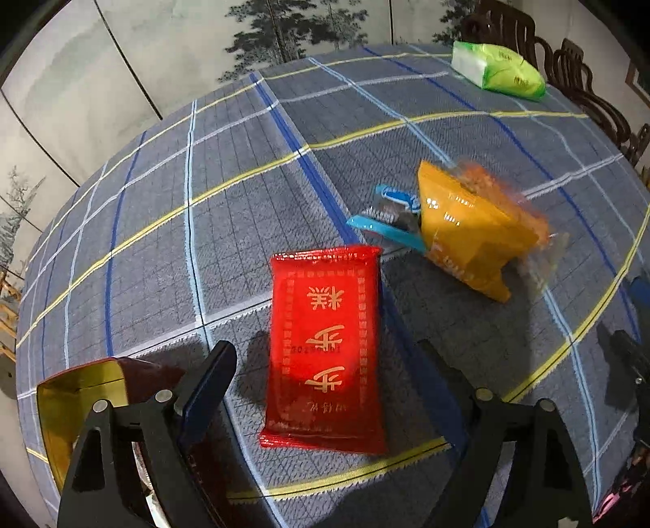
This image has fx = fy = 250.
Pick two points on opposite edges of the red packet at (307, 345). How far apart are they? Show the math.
True span: about 5.1 cm
Edge pixels: (270, 343), (376, 350)
Span in pixels = sqrt((376 - 270)^2 + (350 - 343)^2) = 106 px
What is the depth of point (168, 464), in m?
0.04
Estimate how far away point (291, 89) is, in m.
0.25
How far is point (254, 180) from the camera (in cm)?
18.2
